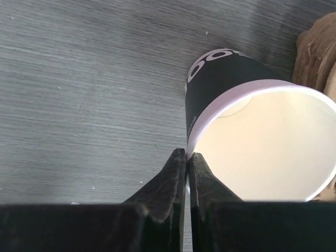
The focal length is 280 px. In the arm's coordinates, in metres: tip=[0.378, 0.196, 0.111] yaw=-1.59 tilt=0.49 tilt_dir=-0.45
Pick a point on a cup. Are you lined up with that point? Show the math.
Cup: pixel (272, 135)
Spot straight below the gripper: (164, 97)
Offset right in the image ≈ 0.060 m
Offset up in the image ≈ -0.003 m
Image right, in the arm's axes = (cos(yaw), sin(yaw)) = (cos(-1.59), sin(-1.59)) = (-0.019, -1.000)
Image up, in the arm's axes = (-sin(yaw), cos(yaw)) = (1.000, -0.019)
Move = offset right × image right + offset up × image up = 0.060 × (-0.019, -1.000) + (-0.003) × (1.000, -0.019) = (-0.004, -0.060) m
New position = tip + move = (0.378, 0.196) + (-0.004, -0.060) = (0.374, 0.136) m
Distance to move = √((-0.004)² + (-0.060)²) = 0.060 m
Lined up (within 0.02 m)? 0.060 ≥ 0.02, so no
